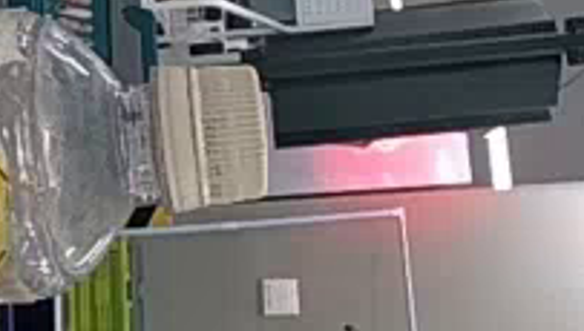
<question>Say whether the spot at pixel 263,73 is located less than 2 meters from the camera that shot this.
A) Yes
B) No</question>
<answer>A</answer>
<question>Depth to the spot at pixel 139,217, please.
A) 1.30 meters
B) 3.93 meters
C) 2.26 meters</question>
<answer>C</answer>
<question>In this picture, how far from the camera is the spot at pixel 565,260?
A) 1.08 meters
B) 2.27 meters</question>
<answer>B</answer>
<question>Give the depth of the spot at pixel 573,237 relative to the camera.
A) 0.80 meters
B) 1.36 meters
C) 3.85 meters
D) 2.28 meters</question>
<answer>D</answer>
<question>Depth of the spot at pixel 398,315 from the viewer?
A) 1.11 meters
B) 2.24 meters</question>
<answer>B</answer>
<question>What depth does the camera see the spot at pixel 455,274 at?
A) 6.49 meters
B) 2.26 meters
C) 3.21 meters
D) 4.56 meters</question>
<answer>B</answer>
